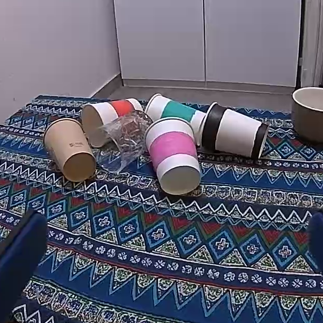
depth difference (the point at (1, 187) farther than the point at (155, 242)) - 3.8 inches
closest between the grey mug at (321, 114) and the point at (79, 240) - The point at (79, 240)
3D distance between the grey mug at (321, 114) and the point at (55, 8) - 45.4 inches
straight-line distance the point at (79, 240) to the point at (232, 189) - 8.1 inches
